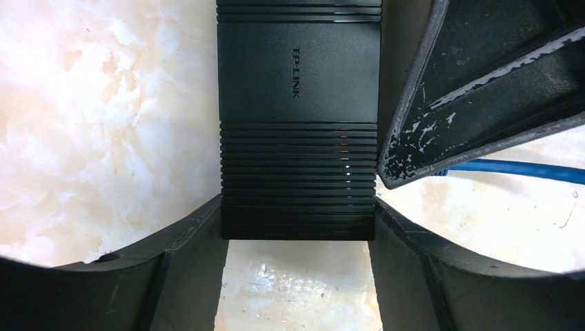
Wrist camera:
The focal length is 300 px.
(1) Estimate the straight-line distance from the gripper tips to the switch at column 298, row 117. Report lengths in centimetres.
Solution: 4.8 cm.
